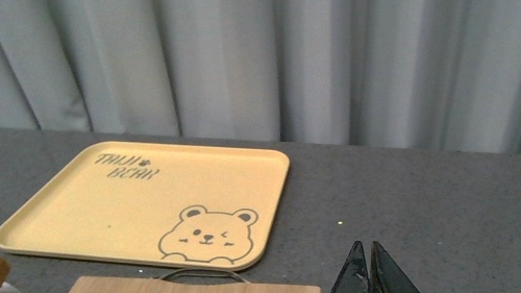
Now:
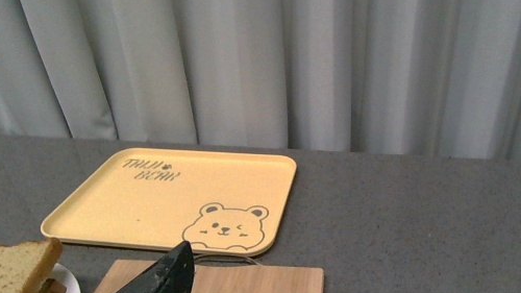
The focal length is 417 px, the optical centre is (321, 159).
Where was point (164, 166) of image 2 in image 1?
[141, 162]
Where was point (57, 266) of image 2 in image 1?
[6, 287]
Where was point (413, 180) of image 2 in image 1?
[419, 178]
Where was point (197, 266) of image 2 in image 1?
[174, 285]
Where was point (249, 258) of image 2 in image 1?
[235, 273]
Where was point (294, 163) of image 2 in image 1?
[286, 158]
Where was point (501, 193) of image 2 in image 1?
[517, 193]
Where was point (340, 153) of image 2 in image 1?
[338, 147]
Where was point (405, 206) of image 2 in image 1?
[412, 209]
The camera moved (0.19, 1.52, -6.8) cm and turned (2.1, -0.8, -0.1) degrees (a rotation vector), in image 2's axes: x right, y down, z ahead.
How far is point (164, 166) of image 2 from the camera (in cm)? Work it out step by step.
Match in image 1: (141, 162)
Lens distortion: small
With the camera's turn undone = (141, 162) rotated by (-2.1, 0.8, 0.1) degrees = (148, 177)
Parallax in x = 148 - 164 = -16 px
Pixels from centre = 148 - 321 = -173 px
Depth = (focal length * move right - pixels from centre * move ahead) / parallax = (417 * 0.19 - (-173) * (-6.8)) / (-16) = (79.23 - 1176.4) / (-16) = -1097.17 / (-16) = 68.6 cm
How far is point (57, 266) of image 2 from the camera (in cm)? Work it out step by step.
Match in image 1: (6, 287)
Lens distortion: small
With the camera's turn undone = (6, 287) rotated by (-2.1, 0.8, 0.1) degrees = (11, 302)
Parallax in x = 11 - 57 = -46 px
Pixels from centre = 11 - 321 = -310 px
Depth = (focal length * move right - pixels from centre * move ahead) / parallax = (417 * 0.19 - (-310) * (-6.8)) / (-46) = (79.23 - 2108) / (-46) = -2028.77 / (-46) = 44.1 cm
